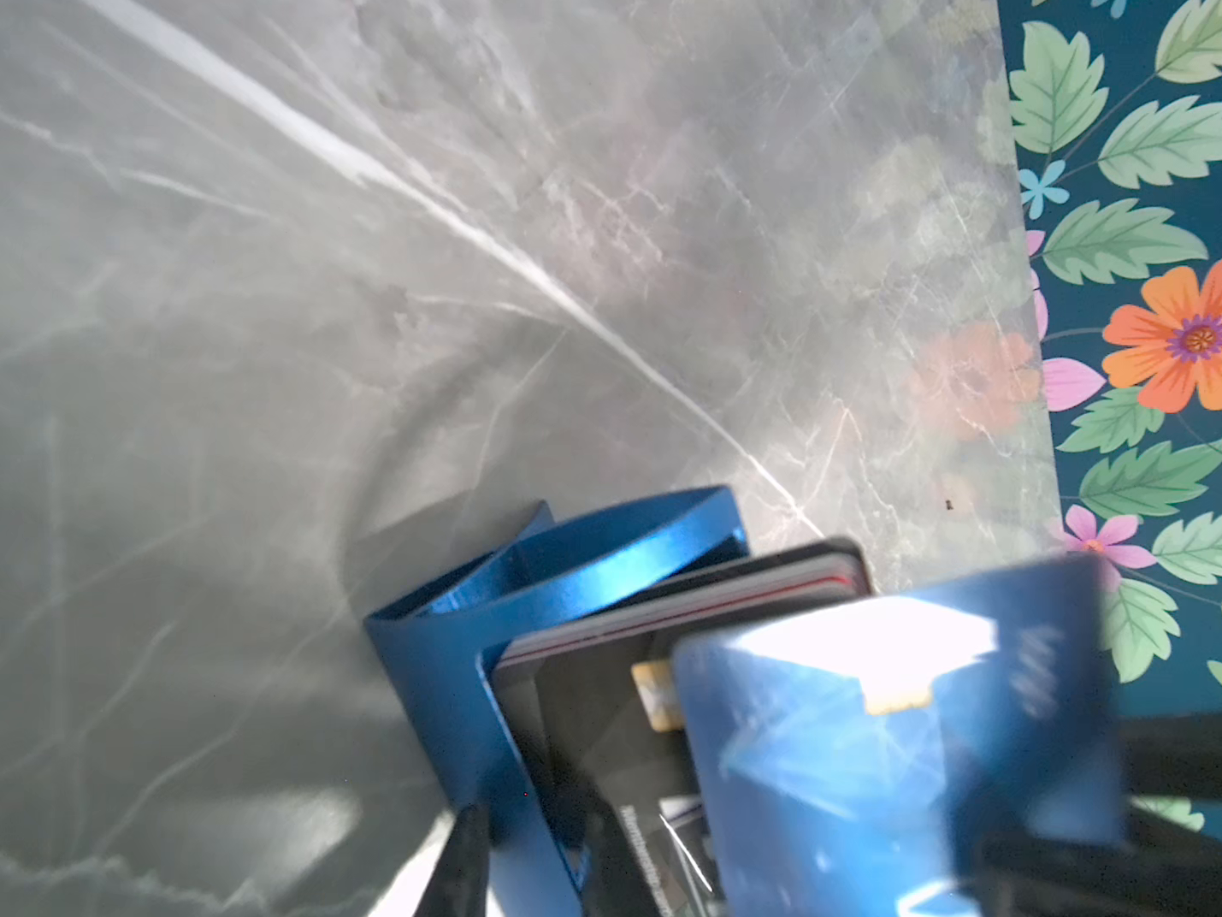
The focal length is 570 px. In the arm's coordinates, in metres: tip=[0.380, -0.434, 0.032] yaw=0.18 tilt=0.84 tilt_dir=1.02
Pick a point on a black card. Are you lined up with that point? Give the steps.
Black card: pixel (595, 728)
Spot straight below the gripper: (537, 838)
Gap right in the image: about -0.001 m
Gap up in the image: about 0.019 m
Image right, in the arm's axes = (cos(yaw), sin(yaw)) = (cos(0.18), sin(0.18)) = (0.984, 0.179)
Image up, in the arm's axes = (-sin(yaw), cos(yaw)) = (-0.179, 0.984)
Move = gap right * image right + gap up * image up = -0.001 * (0.984, 0.179) + 0.019 * (-0.179, 0.984) = (-0.004, 0.019) m
Target = tip + move = (0.380, -0.434) + (-0.004, 0.019) = (0.376, -0.415) m
Length of the move = sqrt((-0.004)^2 + 0.019^2) = 0.019 m
Lined up (within 0.02 m)? 0.019 < 0.02, so yes
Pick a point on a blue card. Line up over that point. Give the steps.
Blue card: pixel (906, 745)
Spot straight below the gripper: (537, 838)
Gap right in the image: about 0.025 m
Gap up in the image: about 0.019 m
Image right, in the arm's axes = (cos(yaw), sin(yaw)) = (cos(0.18), sin(0.18)) = (0.984, 0.179)
Image up, in the arm's axes = (-sin(yaw), cos(yaw)) = (-0.179, 0.984)
Move = gap right * image right + gap up * image up = 0.025 * (0.984, 0.179) + 0.019 * (-0.179, 0.984) = (0.021, 0.023) m
Target = tip + move = (0.380, -0.434) + (0.021, 0.023) = (0.401, -0.411) m
Length of the move = sqrt(0.021^2 + 0.023^2) = 0.031 m
Already lined up (within 0.02 m)? 0.031 >= 0.02, so no
